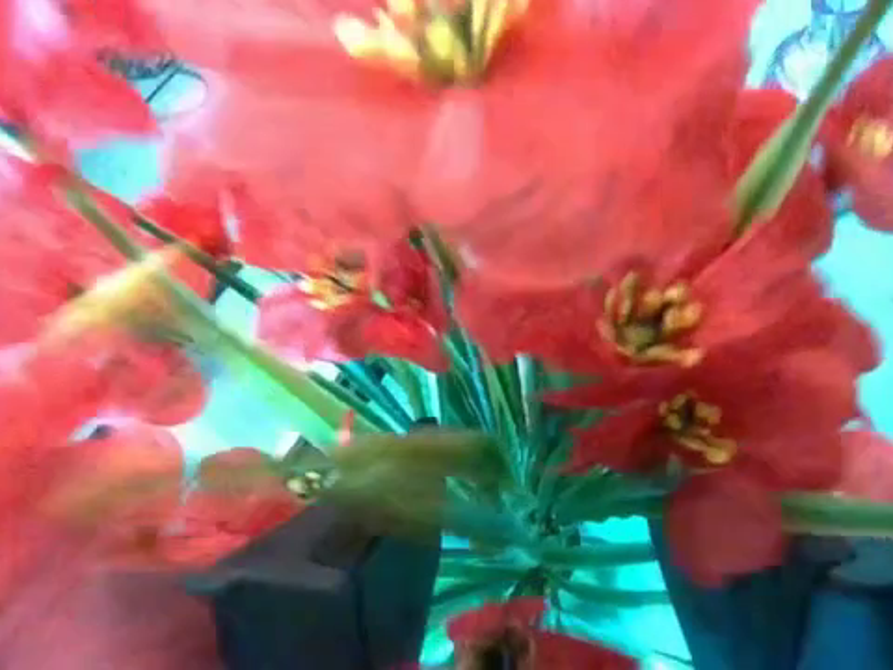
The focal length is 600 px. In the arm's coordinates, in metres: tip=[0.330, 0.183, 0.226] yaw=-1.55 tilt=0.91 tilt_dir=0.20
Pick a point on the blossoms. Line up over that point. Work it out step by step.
Blossoms: pixel (670, 317)
Where the gripper would land: (544, 445)
Offset right in the picture ≈ 0.022 m
Offset up in the picture ≈ 0.003 m
Picture right, in the arm's axes = (cos(yaw), sin(yaw)) = (cos(-1.55), sin(-1.55)) = (0.021, -1.000)
Picture up, in the arm's axes = (-sin(yaw), cos(yaw)) = (1.000, 0.021)
Move = offset right · picture right + offset up · picture up = 0.022 · (0.021, -1.000) + 0.003 · (1.000, 0.021) = (0.003, -0.022) m
New position = tip + move = (0.330, 0.183) + (0.003, -0.022) = (0.333, 0.161) m
Distance to move = √(0.003² + (-0.022)²) = 0.022 m
Already lined up (within 0.02 m)? 0.022 ≥ 0.02, so no
